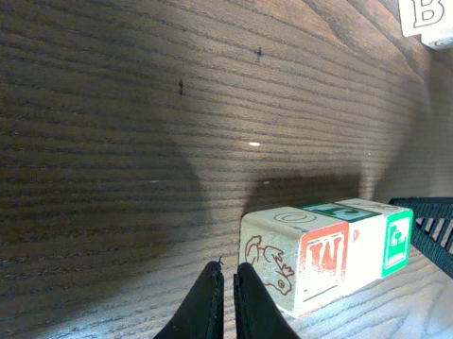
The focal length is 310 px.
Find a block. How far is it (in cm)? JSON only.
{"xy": [293, 239], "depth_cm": 10.2}
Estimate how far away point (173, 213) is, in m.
0.104
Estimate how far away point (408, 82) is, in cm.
20.4
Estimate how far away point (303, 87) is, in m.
0.138
